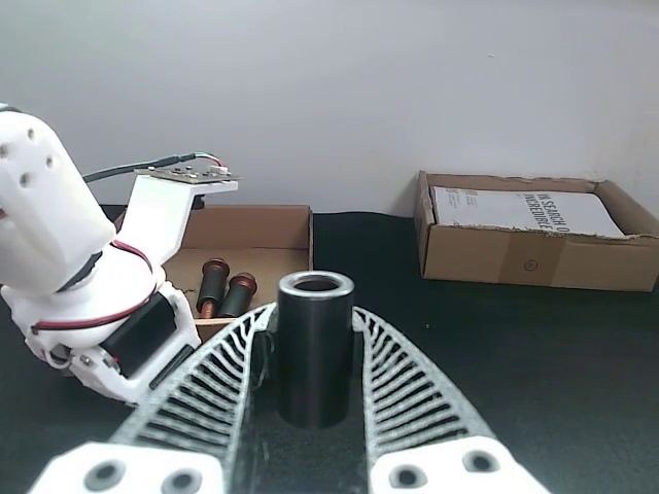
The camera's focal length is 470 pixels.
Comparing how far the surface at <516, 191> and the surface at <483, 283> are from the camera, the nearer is the surface at <483, 283>.
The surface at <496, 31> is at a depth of 396mm.
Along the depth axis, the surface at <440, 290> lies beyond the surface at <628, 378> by 78mm.
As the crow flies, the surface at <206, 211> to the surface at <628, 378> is 331mm.
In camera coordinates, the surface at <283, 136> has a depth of 450mm.
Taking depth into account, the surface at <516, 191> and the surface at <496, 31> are 146mm apart.
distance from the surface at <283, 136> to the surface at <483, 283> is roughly 227mm
